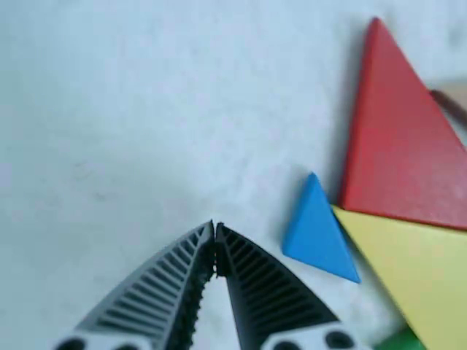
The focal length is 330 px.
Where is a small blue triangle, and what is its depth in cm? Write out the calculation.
Location: (315, 229)
Edges: (282, 251), (338, 226)
Span in pixels = √((338 - 282)² + (251 - 226)²) = 61 px
Real span ≈ 2.4 cm
Distance from the camera = focal length · real span / span in pixels = 330 · 2.4 / 61 = 13.0 cm
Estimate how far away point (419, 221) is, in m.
0.13
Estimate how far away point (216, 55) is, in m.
0.12
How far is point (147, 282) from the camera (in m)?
0.09
